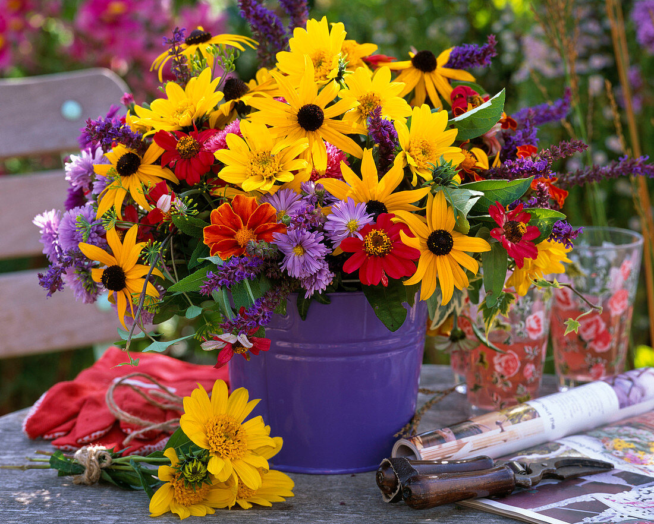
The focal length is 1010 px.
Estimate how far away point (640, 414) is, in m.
0.951
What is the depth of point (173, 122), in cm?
80.2
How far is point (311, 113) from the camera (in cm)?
75.6
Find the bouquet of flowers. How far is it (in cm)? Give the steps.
Pixel: (306, 186)
Edges: (35, 221), (581, 147)
Span in pixels = sqrt((581 - 35)**2 + (221 - 147)**2) = 551 px
Real span ~ 42.2 cm
Depth = focal length * real span / span in pixels = 1010 * 42.2 / 551 = 77.4 cm
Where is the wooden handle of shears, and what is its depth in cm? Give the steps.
Pixel: (456, 486)
Edges: (401, 493), (514, 479)
Span in pixels = sqrt((514 - 401)**2 + (493 - 479)**2) = 114 px
Real span ~ 8.6 cm
Depth = focal length * real span / span in pixels = 1010 * 8.6 / 114 = 76.2 cm
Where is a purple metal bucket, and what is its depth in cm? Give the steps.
Pixel: (335, 383)
Edges: (273, 459), (424, 302)
Span in pixels = sqrt((424 - 273)**2 + (459 - 302)**2) = 218 px
Real span ~ 18.1 cm
Depth = focal length * real span / span in pixels = 1010 * 18.1 / 218 = 83.9 cm
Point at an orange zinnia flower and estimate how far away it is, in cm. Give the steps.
Pixel: (240, 226)
Edges: (204, 242), (276, 211)
Span in pixels = sqrt((276 - 204)**2 + (242 - 211)**2) = 78 px
Real span ~ 5.6 cm
Depth = focal length * real span / span in pixels = 1010 * 5.6 / 78 = 72.5 cm
